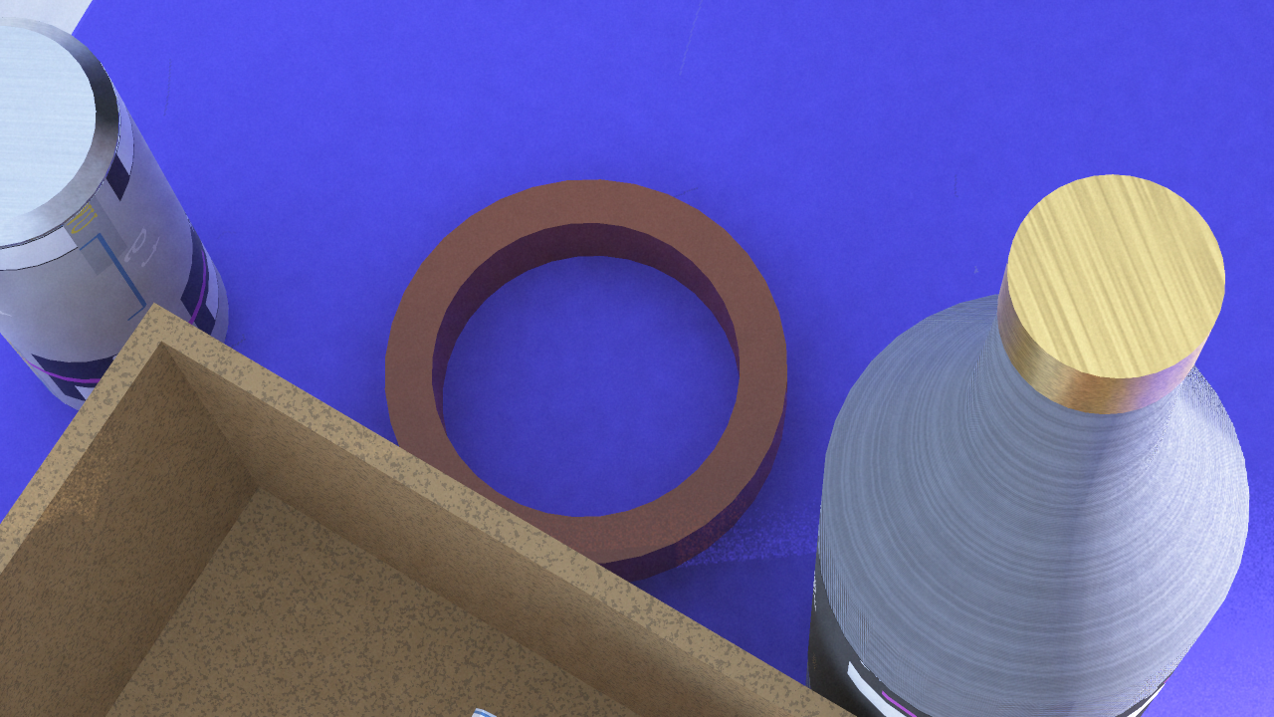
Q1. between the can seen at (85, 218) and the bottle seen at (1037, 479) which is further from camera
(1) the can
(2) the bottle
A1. (1)

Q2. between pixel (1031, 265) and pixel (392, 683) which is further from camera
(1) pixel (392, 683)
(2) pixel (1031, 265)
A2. (1)

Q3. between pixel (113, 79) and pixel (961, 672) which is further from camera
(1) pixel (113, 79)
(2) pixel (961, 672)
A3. (1)

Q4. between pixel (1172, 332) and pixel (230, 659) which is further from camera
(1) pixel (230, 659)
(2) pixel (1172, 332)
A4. (1)

